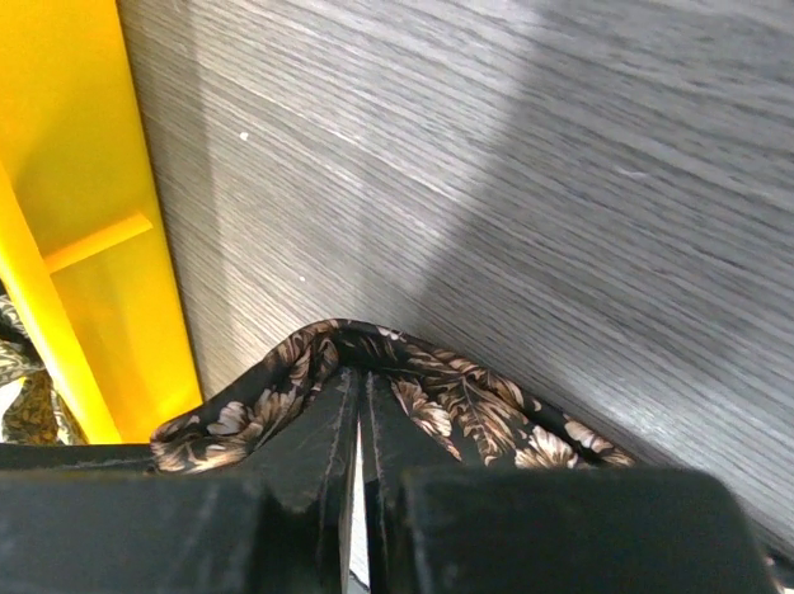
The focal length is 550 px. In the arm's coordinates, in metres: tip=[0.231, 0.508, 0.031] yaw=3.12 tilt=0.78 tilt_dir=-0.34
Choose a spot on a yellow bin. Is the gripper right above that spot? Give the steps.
Yellow bin: pixel (9, 69)
Where the gripper would land: (393, 350)
Error right in the picture ≈ -0.098 m
Error up in the picture ≈ 0.068 m
Picture right, in the arm's axes = (cos(yaw), sin(yaw)) = (cos(3.12), sin(3.12)) = (-1.000, 0.022)
Picture up, in the arm's axes = (-sin(yaw), cos(yaw)) = (-0.022, -1.000)
Move = error right × picture right + error up × picture up = -0.098 × (-1.000, 0.022) + 0.068 × (-0.022, -1.000) = (0.097, -0.070) m
New position = tip + move = (0.231, 0.508) + (0.097, -0.070) = (0.328, 0.438) m
Distance to move = √(0.097² + (-0.070)²) = 0.120 m
Lined up (within 0.02 m)? 0.120 ≥ 0.02, so no
